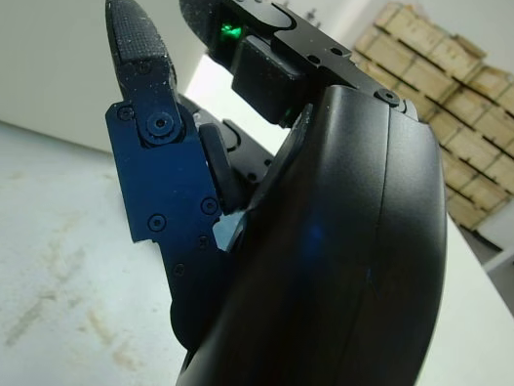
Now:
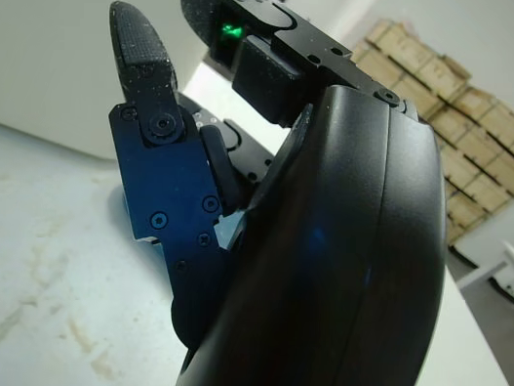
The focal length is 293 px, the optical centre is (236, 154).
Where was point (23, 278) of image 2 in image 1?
[41, 273]
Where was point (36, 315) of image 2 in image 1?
[55, 308]
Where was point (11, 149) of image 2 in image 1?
[23, 148]
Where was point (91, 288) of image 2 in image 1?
[108, 281]
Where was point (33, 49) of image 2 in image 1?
[37, 46]
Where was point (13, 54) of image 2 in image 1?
[18, 52]
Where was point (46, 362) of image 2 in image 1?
[67, 354]
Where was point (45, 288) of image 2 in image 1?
[63, 282]
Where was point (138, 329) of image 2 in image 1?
[157, 320]
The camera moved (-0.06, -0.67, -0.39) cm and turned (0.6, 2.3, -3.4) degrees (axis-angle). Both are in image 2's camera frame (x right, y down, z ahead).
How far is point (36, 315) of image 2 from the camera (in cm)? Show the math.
In image 1: (55, 308)
Lens distortion: small
Corrected for the turn = (55, 308) rotated by (-0.6, -2.3, 3.4) degrees = (28, 304)
Disparity in y = 304 - 315 = -11 px
Pixels from centre = 304 - 154 = 150 px
Depth = (focal length · move down - pixels from centre · move ahead) / disparity = (293 · (-0.67) - 150 · (-0.39)) / (-11) = (-196.31 - (-58.5)) / (-11) = -137.81 / (-11) = 12.5 cm
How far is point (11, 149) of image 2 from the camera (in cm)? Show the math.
In image 1: (23, 148)
Lens distortion: small
Corrected for the turn = (23, 148) rotated by (-0.6, -2.3, 3.4) degrees = (5, 138)
Disparity in y = 138 - 149 = -11 px
Pixels from centre = 138 - 154 = -16 px
Depth = (focal length · move down - pixels from centre · move ahead) / disparity = (293 · (-0.67) - (-16) · (-0.39)) / (-11) = (-196.31 - 6.24) / (-11) = -202.55 / (-11) = 18.4 cm
